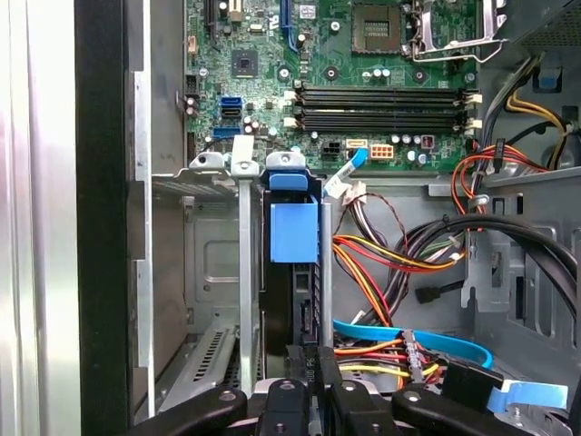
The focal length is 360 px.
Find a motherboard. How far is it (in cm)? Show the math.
Position in the image: (318, 77)
Edge pixels: (186, 85), (477, 85)
Apparent size = 477 - 186 = 291 px
Actual size ≈ 24.6 cm
Depth = focal length · actual size / apparent size = 360 · 24.6 / 291 = 30.4 cm
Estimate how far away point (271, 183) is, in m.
0.154
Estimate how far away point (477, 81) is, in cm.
31.2
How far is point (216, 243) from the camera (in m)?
0.313
